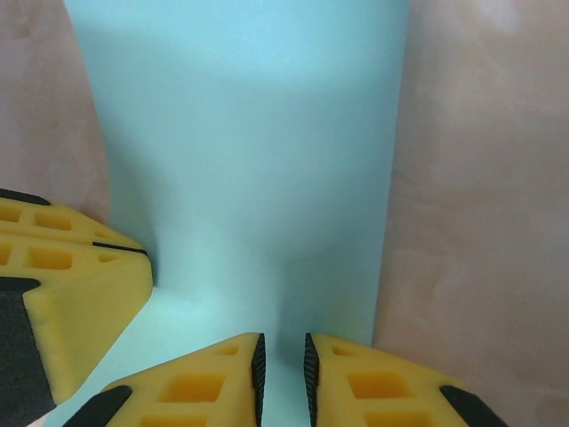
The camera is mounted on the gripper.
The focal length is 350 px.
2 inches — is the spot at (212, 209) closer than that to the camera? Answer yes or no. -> no
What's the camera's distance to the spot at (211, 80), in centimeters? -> approximately 9.3 centimeters
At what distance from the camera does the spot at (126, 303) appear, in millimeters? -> approximately 103 millimeters
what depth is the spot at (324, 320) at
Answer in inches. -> approximately 3.5 inches
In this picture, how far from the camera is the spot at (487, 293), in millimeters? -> approximately 75 millimeters
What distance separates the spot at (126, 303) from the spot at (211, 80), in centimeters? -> approximately 6.9 centimeters
